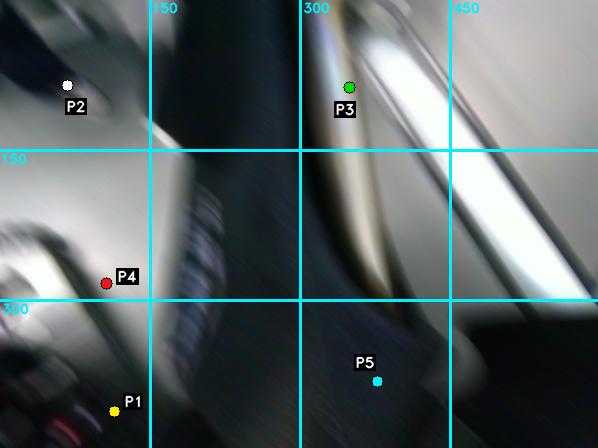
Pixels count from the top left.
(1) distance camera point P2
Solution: 1108 millimetres
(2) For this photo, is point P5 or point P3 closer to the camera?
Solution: Point P5
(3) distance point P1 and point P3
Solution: 1003 millimetres
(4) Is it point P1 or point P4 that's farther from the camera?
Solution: Point P4
